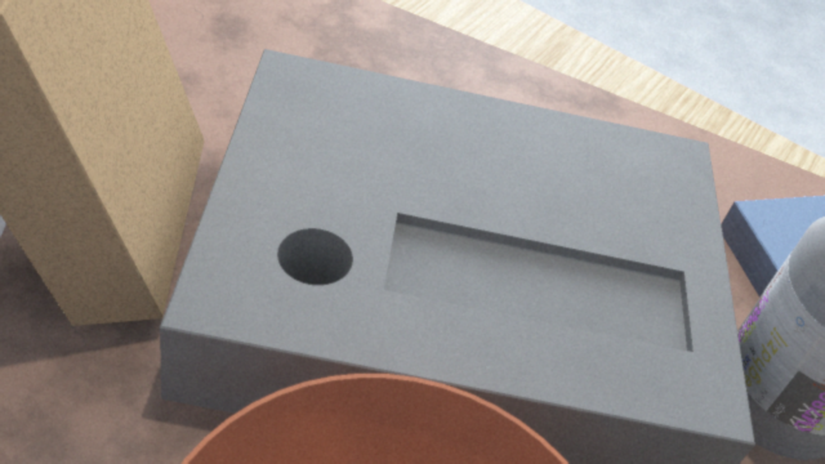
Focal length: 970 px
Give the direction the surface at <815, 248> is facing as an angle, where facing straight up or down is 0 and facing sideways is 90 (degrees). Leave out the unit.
61
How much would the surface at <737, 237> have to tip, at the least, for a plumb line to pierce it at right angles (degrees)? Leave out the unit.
90
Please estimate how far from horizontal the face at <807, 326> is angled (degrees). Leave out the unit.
90
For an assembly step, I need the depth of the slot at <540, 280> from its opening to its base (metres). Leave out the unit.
0.004
